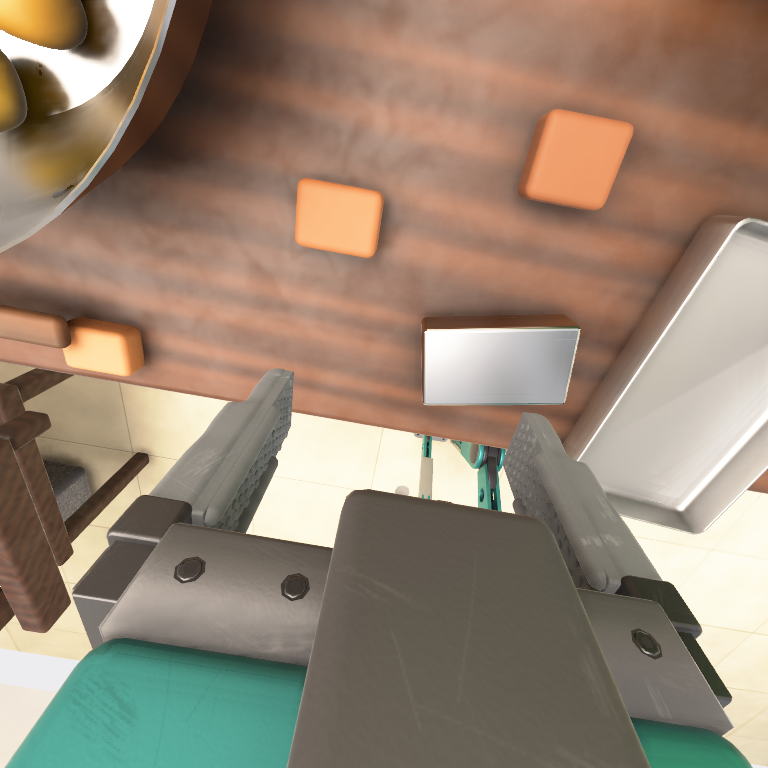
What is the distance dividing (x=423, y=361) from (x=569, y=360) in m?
0.114

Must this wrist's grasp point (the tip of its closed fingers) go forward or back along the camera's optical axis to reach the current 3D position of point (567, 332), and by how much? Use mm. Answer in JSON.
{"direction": "forward", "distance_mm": 122}

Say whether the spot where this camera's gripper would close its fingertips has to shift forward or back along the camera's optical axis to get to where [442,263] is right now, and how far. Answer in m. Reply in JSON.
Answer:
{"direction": "forward", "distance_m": 0.138}

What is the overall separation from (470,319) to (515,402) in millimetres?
79

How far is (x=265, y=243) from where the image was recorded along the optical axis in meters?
0.296

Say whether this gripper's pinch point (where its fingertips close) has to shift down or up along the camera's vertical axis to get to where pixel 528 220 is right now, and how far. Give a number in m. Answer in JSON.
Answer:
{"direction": "up", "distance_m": 0.138}

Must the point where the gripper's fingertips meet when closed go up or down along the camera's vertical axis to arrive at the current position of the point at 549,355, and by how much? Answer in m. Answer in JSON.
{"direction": "up", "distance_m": 0.037}

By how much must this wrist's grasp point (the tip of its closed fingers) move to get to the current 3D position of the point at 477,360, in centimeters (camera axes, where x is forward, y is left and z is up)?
(13.7, -6.6, 3.4)

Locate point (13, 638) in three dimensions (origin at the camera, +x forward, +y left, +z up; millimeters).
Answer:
(2059, 2067, -1420)

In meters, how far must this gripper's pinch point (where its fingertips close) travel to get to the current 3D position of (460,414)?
0.212

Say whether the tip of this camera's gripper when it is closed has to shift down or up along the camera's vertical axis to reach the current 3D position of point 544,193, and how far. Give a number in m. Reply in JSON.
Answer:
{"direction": "up", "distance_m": 0.140}

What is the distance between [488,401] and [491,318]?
0.226 feet

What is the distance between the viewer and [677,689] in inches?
2.28

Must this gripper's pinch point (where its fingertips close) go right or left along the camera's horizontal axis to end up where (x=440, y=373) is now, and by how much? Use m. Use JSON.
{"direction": "right", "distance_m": 0.038}

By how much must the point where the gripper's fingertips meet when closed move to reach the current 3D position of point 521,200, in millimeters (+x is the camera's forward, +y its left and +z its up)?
(114, -93, 150)

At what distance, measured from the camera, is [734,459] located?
353 millimetres

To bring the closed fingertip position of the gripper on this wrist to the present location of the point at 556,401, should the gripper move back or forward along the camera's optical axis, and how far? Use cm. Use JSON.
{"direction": "forward", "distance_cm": 14.9}

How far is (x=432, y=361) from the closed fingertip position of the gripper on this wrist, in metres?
0.146

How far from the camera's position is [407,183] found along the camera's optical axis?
27.1cm

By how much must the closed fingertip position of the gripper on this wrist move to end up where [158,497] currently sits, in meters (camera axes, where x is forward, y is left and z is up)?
(-0.074, 0.059, -0.011)
